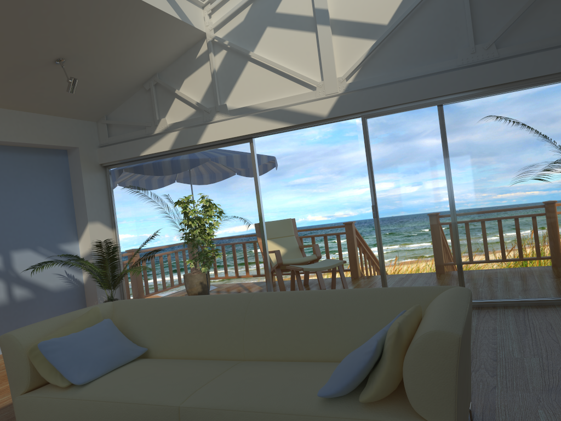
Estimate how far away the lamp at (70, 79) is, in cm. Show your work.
Edges: (61, 58), (74, 93)
Physical size ≈ 37.7 cm
Size in pixels = sqrt((74 - 61)^2 + (93 - 58)^2) = 37 px
Focal length ≈ 490 px
Depth = focal length * physical size / size in pixels = 490 * 37.7 / 37 = 499.3 cm
